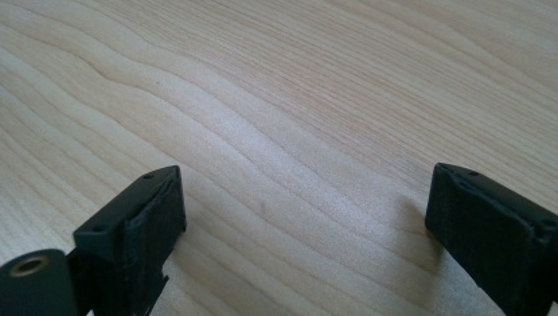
Tell me the distance between point (281, 192) and point (452, 110). I need it in meters.

0.082 m

Tell me how far it is between point (114, 187) and point (202, 155). I need it in meters.

0.033 m

How far does the camera sit from point (205, 127) in meters?

0.119 m

depth from camera for point (281, 192)
I need it in meters.

0.105 m

Depth reading at point (445, 171) in meters?

0.080 m

Calculate the distance from point (377, 188) to point (205, 127). I need it in meters.

0.071 m

